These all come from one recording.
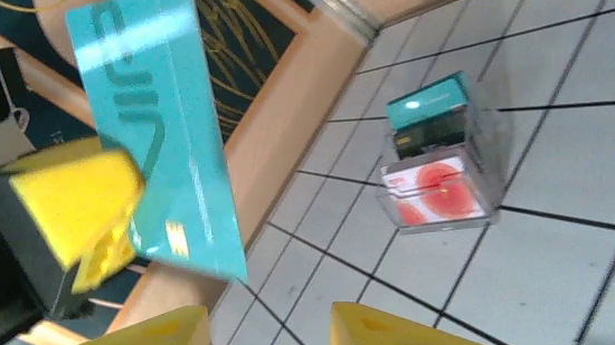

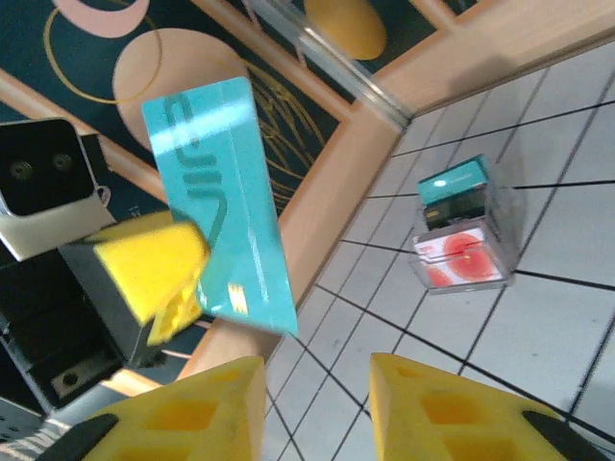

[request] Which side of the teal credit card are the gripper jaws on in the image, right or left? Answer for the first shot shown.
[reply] right
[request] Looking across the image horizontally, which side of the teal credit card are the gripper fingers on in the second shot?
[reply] right
